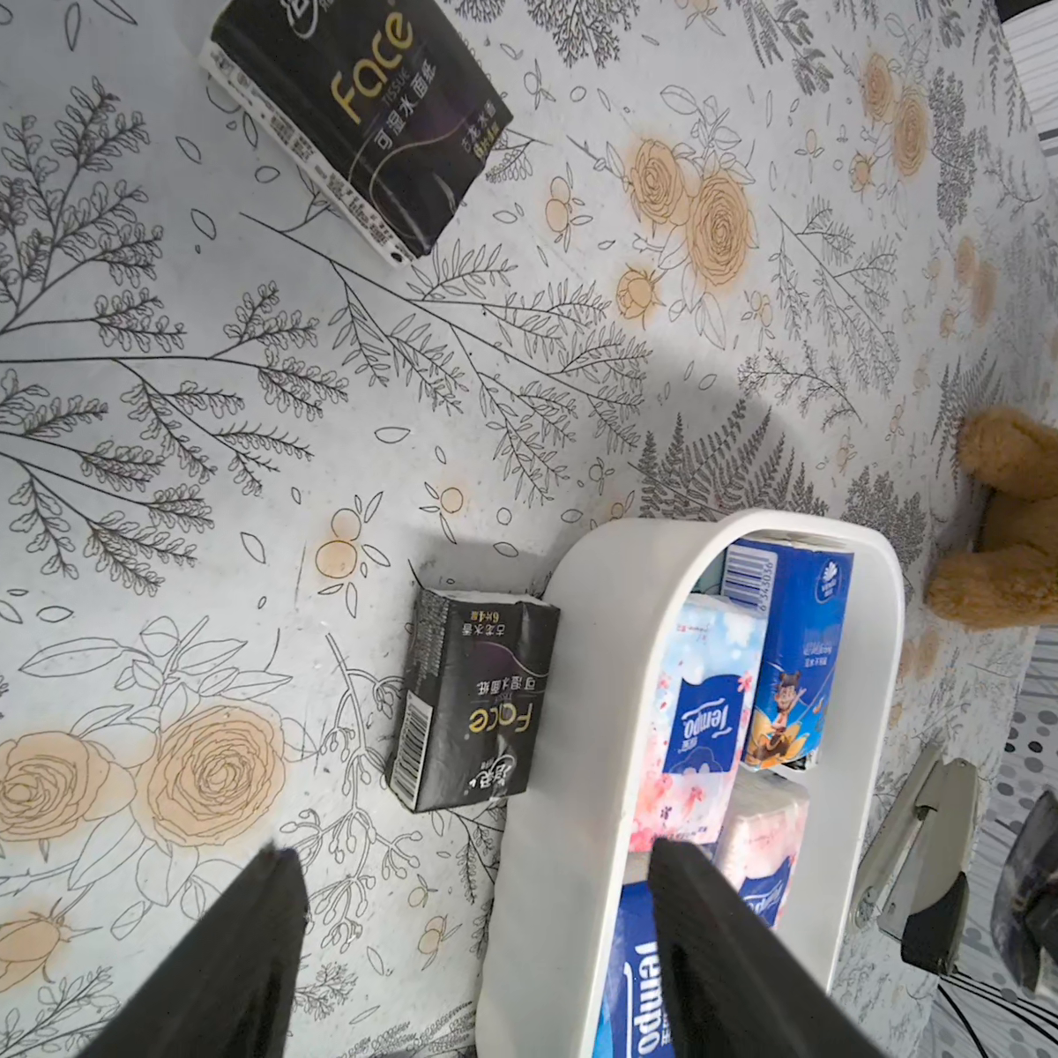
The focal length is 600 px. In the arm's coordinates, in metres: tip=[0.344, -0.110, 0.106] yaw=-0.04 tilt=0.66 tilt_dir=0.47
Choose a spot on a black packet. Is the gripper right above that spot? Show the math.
Black packet: pixel (359, 78)
Going straight down, the gripper lands at: (279, 670)
Gap right in the picture ≈ 0.018 m
Gap up in the picture ≈ 0.140 m
Picture right, in the arm's axes = (cos(yaw), sin(yaw)) = (cos(-0.04), sin(-0.04)) = (0.999, -0.040)
Picture up, in the arm's axes = (-sin(yaw), cos(yaw)) = (0.040, 0.999)
Move = gap right · picture right + gap up · picture up = 0.018 · (0.999, -0.040) + 0.140 · (0.040, 0.999) = (0.024, 0.139) m
Target = tip + move = (0.344, -0.110) + (0.024, 0.139) = (0.368, 0.029) m
Distance to move = √(0.024² + 0.139²) = 0.141 m
Lined up (within 0.02 m)? 0.141 ≥ 0.02, so no
